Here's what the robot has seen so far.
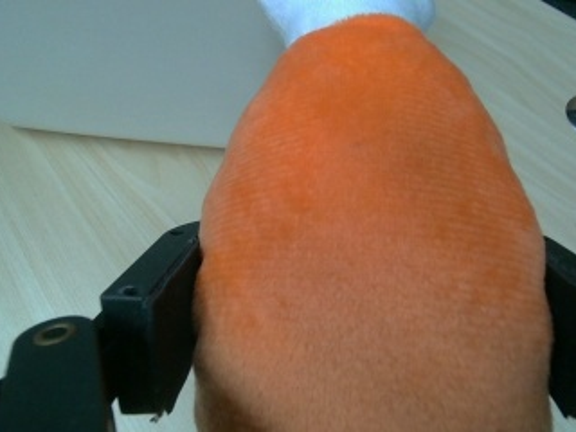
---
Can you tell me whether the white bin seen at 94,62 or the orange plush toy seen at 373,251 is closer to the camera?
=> orange plush toy
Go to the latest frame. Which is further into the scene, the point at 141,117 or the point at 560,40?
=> point at 560,40
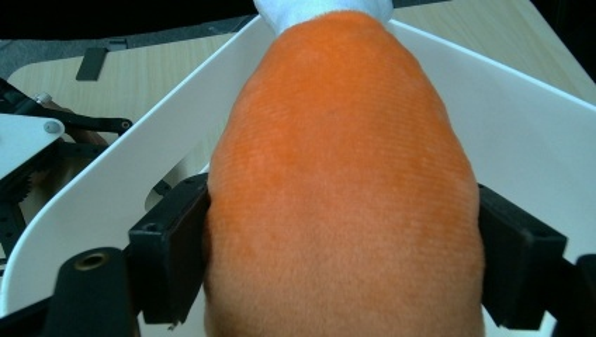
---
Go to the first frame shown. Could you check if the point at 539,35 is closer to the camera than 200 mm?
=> No
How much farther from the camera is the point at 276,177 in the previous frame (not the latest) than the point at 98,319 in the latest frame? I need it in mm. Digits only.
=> 26
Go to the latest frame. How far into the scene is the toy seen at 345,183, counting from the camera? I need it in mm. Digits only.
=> 66
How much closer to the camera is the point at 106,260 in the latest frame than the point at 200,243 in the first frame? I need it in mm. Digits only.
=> 22
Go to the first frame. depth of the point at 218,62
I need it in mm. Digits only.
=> 194
